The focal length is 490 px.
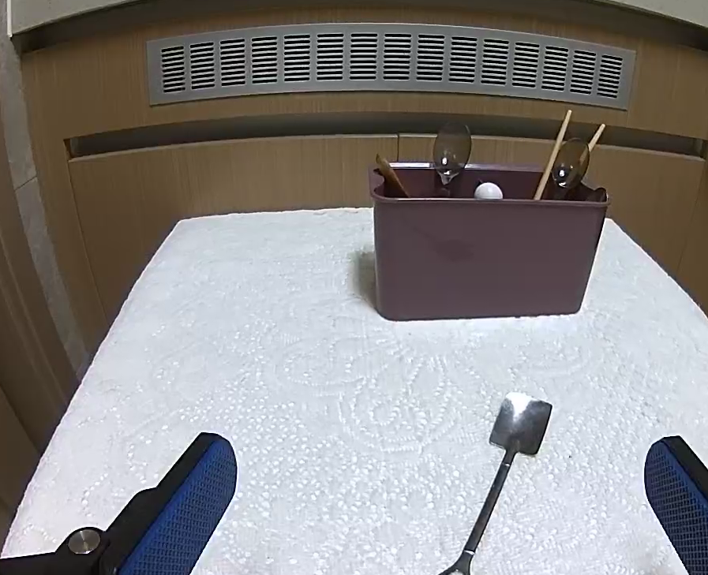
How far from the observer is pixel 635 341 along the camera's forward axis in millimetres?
351

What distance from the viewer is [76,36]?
1.576ft

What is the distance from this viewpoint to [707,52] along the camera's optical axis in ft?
1.52

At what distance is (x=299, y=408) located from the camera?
1.018 feet

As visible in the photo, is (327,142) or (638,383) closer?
(638,383)

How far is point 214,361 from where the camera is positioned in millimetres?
353

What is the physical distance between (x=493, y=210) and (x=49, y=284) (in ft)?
2.02

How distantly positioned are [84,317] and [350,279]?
0.49 meters

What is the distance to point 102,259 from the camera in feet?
2.09

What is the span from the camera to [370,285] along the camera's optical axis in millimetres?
439

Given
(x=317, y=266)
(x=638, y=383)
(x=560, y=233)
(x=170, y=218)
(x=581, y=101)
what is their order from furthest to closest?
(x=170, y=218) → (x=581, y=101) → (x=317, y=266) → (x=560, y=233) → (x=638, y=383)

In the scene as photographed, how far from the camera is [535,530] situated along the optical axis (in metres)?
0.22

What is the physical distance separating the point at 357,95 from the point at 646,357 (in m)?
0.41

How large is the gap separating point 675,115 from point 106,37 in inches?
29.03

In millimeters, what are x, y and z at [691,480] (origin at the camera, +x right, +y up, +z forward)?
(66, -40, 74)

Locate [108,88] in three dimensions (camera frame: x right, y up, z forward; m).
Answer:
(-0.316, 0.243, 0.517)

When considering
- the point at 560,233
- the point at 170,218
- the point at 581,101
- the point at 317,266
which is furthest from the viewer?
the point at 170,218

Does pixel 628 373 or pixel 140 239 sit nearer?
pixel 628 373

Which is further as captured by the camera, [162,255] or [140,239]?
[140,239]

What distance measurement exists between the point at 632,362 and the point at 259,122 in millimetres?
474

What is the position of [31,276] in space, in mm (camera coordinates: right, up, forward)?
(-450, 16, 563)

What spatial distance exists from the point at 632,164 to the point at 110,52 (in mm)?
688

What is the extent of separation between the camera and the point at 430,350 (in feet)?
1.17
